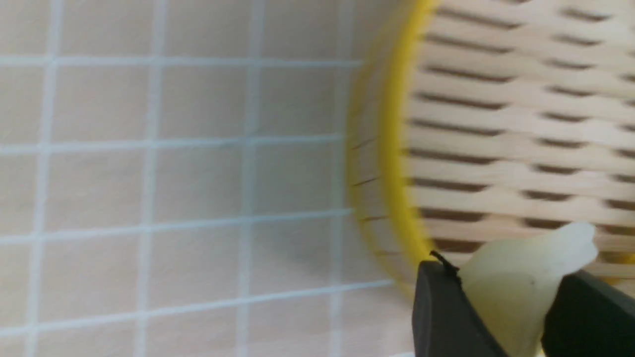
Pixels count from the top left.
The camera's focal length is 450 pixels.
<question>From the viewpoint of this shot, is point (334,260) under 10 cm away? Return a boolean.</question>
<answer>false</answer>
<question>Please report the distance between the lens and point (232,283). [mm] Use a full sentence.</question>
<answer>From the lens, point (232,283) is about 224 mm away.</answer>
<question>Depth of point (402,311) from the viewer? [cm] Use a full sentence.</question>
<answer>The distance from the camera to point (402,311) is 24.2 cm.</answer>
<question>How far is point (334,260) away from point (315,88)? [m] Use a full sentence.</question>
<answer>Taking depth into account, point (334,260) and point (315,88) are 0.092 m apart.</answer>
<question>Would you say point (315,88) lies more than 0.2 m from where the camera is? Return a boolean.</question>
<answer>true</answer>
